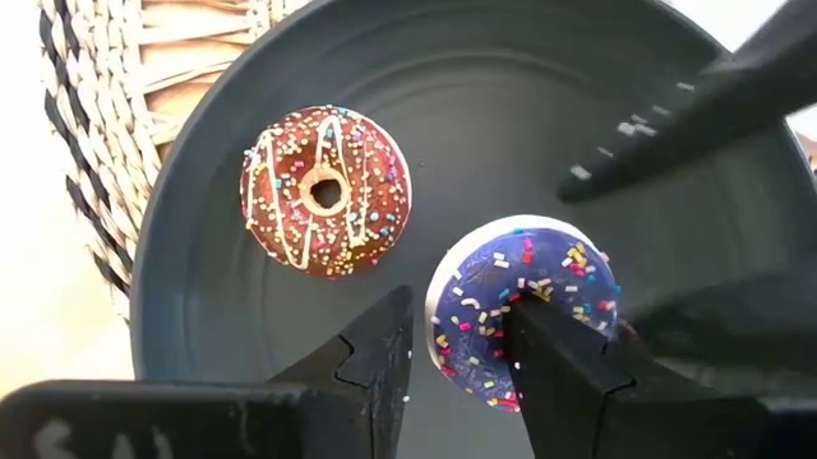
Question: Please estimate how far the brown sprinkled donut at 324,191 lies ahead of the gripper tips along its pointing axis. Answer in inches.
Answer: 0.8 inches

Question: What direction, left or right, puts the gripper in line with the brown sprinkled donut at 324,191?
Answer: left

Question: Does the hand's line of travel pass the black plate at 536,115 at a distance of 1 inch or less? Yes or no?
Answer: no

Question: how much sideways and how much vertical for the gripper to target the purple donut at 492,283
Answer in inches.
Answer: right by 0.3 inches, up by 0.5 inches

Question: how far ahead along the gripper direction is the black plate at 536,115
Answer in inches.
Answer: 1.7 inches

Question: In the wrist camera's image, what's the vertical gap between the brown sprinkled donut at 324,191 and the gripper's pointing direction in inches?
Answer: up by 1.0 inches

